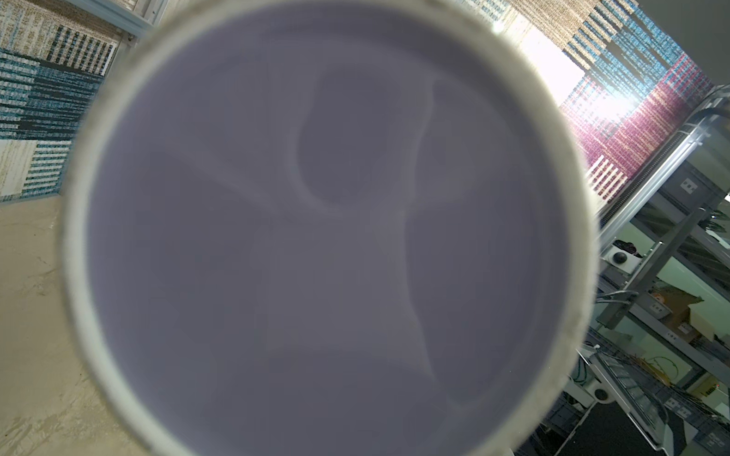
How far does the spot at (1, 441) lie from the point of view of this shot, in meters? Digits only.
0.291

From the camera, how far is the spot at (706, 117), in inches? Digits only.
26.0

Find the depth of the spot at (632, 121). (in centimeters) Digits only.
68.2

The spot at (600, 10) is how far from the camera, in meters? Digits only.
0.620

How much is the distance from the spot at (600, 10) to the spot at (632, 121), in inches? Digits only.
8.5

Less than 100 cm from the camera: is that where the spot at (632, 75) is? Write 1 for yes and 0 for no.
1

